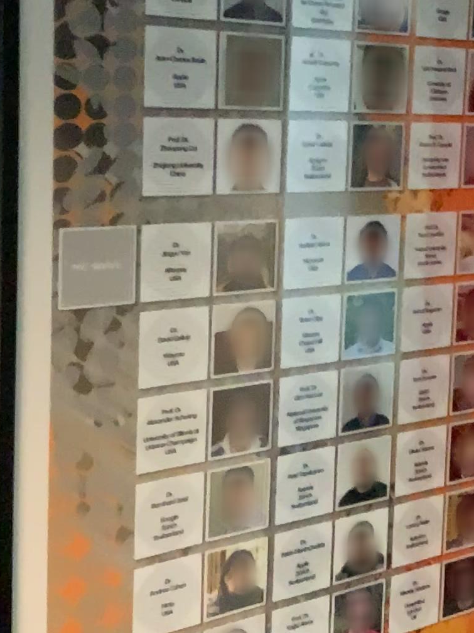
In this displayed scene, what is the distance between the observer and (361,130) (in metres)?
1.00

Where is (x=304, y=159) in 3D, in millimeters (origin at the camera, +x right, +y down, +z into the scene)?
(66, -153, 973)

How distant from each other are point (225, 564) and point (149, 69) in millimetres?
485

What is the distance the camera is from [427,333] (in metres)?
1.10

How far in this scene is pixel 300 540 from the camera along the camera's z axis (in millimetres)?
1063

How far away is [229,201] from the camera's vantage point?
3.09ft

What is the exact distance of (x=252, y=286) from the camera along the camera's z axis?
3.20ft

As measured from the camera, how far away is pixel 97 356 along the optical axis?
0.91m

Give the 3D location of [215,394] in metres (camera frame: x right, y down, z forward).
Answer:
(-0.02, 0.07, 0.98)

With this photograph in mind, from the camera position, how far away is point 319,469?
1058mm

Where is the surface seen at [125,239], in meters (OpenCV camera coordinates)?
(-0.10, -0.07, 0.90)

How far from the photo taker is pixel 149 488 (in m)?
0.96

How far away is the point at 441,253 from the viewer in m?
1.08
